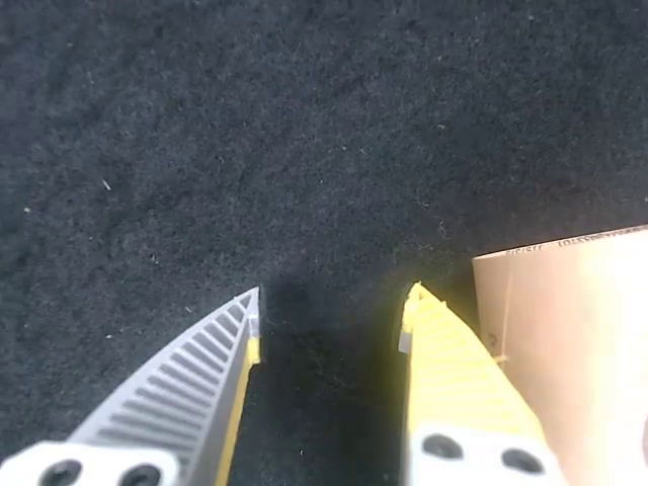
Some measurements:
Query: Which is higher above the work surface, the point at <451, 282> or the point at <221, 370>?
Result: point at <221, 370>
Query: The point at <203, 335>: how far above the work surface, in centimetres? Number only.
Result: 2.9
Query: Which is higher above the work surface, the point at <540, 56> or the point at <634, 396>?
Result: point at <634, 396>
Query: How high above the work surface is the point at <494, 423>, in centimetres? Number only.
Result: 6.2
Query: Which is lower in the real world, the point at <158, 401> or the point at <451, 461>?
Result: point at <158, 401>
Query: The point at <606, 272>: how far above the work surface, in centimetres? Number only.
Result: 5.2
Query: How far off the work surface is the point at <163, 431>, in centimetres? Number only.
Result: 5.5
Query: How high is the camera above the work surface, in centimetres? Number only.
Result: 13.3
